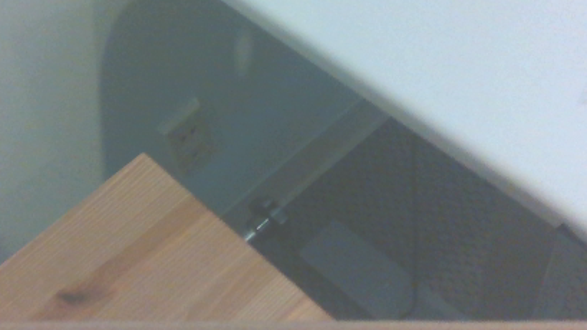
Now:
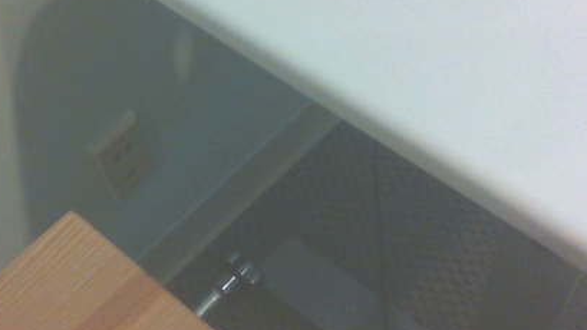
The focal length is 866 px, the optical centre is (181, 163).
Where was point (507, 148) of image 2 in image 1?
[476, 112]
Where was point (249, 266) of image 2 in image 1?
[278, 210]
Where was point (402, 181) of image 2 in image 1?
[441, 174]
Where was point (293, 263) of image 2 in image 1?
[338, 243]
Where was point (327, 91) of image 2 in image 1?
[342, 68]
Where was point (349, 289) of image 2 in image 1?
[388, 267]
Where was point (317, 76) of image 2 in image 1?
[335, 57]
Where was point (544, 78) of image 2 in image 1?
[511, 60]
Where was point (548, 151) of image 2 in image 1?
[508, 114]
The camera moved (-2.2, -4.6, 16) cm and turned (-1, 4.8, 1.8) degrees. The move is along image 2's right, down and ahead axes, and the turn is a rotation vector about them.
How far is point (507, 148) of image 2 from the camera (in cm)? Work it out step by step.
In image 1: (476, 112)
Lens distortion: small
Corrected for the turn = (476, 112) rotated by (1, -4.8, -1.8) degrees = (395, 90)
Shift in x = 395 - 507 = -112 px
Pixels from centre = 395 - 181 = 214 px
Depth = (focal length * move right - pixels from centre * move ahead) / shift = (866 * (-2.2) - 214 * 16) / (-112) = (-1905.2 - 3424) / (-112) = -5329.2 / (-112) = 47.6 cm
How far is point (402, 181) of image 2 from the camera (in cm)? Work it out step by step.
In image 1: (441, 174)
Lens distortion: small
Corrected for the turn = (441, 174) rotated by (1, -4.8, -1.8) degrees = (364, 152)
Shift in x = 364 - 402 = -38 px
Pixels from centre = 364 - 181 = 183 px
Depth = (focal length * move right - pixels from centre * move ahead) / shift = (866 * (-2.2) - 183 * 16) / (-38) = (-1905.2 - 2928) / (-38) = -4833.2 / (-38) = 127.2 cm
